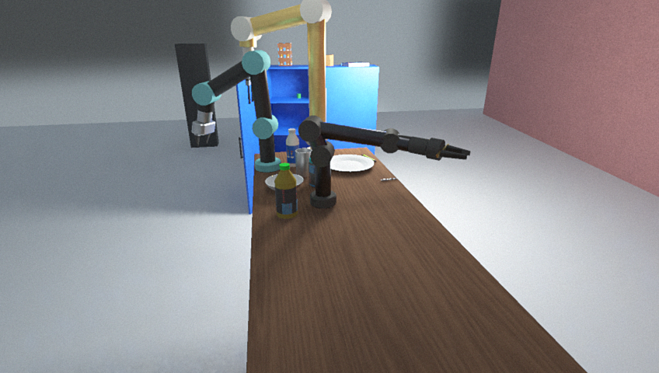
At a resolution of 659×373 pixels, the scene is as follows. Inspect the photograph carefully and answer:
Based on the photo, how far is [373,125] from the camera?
106.85 inches

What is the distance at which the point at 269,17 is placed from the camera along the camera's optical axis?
4.775ft

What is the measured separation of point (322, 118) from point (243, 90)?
3.126 ft

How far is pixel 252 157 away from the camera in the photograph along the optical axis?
2.497m

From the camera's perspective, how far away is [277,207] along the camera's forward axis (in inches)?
43.01

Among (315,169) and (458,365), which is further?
(315,169)

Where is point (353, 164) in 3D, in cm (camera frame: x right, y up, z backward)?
(10.7, 9.7, -155.0)

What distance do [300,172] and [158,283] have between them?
1053 mm

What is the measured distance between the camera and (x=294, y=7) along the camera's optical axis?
1419mm

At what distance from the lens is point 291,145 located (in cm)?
149.7

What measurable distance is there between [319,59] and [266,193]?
60.7 cm

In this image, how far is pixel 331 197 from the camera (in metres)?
1.155

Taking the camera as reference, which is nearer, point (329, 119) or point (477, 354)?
point (477, 354)

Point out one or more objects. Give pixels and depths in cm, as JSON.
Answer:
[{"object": "plate", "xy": [350, 162], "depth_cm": 156.9}, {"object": "bottle", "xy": [286, 193], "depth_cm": 106.3}, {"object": "mug", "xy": [302, 162], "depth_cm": 139.7}]

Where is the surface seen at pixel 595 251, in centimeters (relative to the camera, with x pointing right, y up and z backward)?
(159.0, -38.8, -212.4)

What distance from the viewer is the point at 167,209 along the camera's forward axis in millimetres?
2654

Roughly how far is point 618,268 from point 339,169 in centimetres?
172.0

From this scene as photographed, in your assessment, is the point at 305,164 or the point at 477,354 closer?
the point at 477,354
